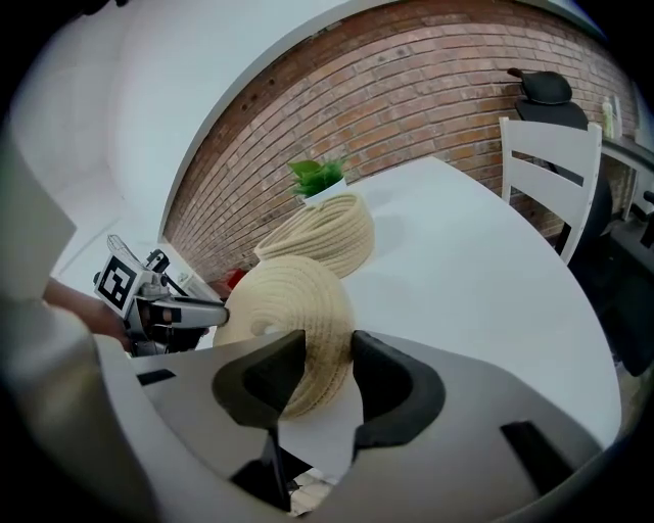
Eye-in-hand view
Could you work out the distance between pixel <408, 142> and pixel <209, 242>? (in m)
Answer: approx 1.826 metres
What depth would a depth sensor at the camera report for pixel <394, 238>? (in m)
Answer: Approximately 0.239 metres.
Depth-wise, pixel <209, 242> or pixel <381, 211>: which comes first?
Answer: That would be pixel <381, 211>.
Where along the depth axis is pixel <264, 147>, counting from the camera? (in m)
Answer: 0.689 metres.
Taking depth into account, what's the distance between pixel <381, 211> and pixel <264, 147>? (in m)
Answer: I'd say 0.754 metres.
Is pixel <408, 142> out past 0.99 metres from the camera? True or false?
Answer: false
